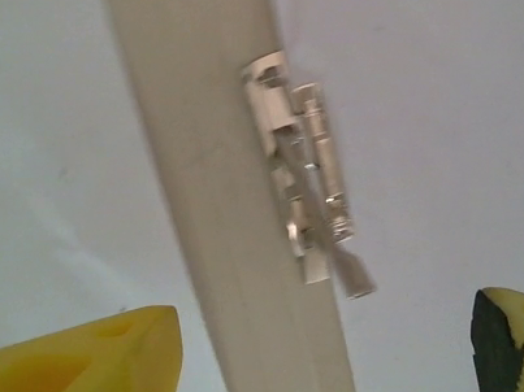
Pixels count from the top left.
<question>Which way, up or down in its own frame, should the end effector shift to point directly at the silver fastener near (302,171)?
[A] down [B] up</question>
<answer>[A] down</answer>
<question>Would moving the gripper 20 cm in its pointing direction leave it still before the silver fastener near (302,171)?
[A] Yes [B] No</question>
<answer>[B] No</answer>
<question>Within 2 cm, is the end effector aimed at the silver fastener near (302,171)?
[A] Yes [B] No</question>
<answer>[B] No</answer>
